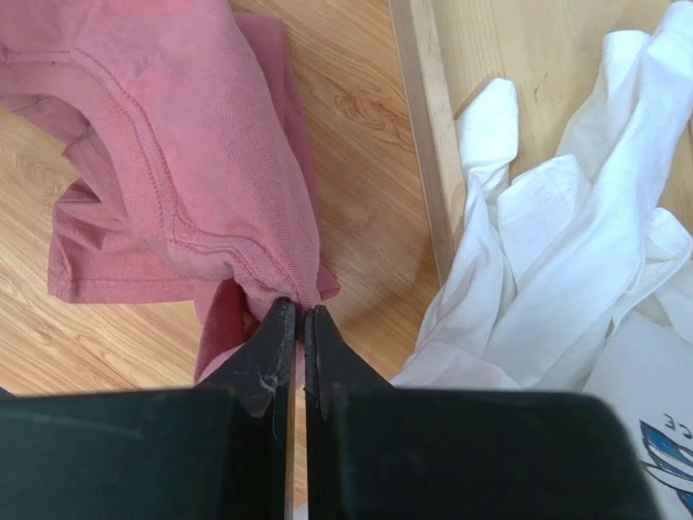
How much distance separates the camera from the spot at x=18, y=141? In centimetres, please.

35.0 centimetres

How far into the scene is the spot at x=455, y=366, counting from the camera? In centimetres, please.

26.0 centimetres

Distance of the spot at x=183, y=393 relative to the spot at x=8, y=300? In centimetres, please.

42.2 centimetres

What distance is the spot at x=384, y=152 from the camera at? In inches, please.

15.1 inches

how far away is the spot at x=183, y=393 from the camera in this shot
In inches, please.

1.3 inches

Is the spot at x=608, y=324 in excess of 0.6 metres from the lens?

no

